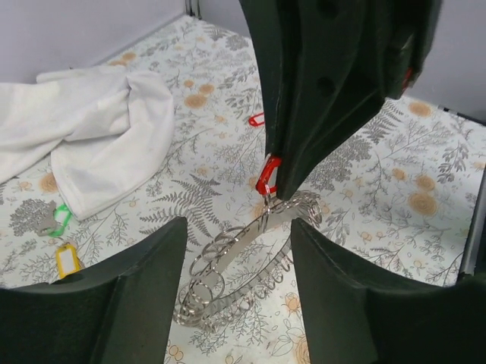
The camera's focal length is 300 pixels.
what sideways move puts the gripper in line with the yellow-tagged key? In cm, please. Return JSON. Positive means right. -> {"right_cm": -21.2}
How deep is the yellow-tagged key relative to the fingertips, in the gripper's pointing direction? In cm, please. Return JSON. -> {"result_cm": 8.0}
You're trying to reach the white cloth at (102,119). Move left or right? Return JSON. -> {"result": "left"}
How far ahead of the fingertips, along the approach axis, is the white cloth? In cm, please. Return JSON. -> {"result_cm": 27.8}
